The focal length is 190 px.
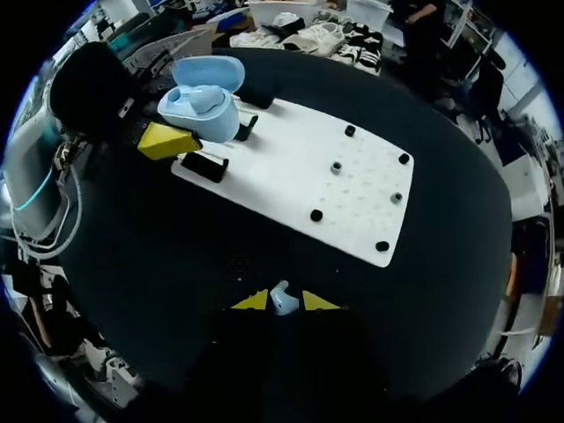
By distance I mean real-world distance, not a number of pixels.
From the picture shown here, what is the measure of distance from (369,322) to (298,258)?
0.118 m

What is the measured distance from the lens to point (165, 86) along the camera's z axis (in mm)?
84

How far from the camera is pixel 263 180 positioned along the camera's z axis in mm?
203

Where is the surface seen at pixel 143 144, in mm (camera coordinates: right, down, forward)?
(-86, -47, 80)

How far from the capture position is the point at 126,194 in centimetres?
21.6

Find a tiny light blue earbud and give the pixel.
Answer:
(281, 297)

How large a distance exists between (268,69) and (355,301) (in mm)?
386

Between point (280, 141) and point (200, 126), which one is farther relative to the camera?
point (280, 141)

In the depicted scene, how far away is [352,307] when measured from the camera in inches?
7.19

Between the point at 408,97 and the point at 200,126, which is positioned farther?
the point at 408,97

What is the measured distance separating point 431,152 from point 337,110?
0.164 m

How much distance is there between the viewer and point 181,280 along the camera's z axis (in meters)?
0.193

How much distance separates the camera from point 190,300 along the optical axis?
188 mm

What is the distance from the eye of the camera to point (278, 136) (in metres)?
0.212

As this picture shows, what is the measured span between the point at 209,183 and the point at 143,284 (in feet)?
0.557

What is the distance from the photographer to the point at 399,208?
19.3 cm

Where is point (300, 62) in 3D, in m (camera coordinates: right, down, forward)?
(0.026, -0.300, 0.254)

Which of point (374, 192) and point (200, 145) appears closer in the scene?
point (200, 145)
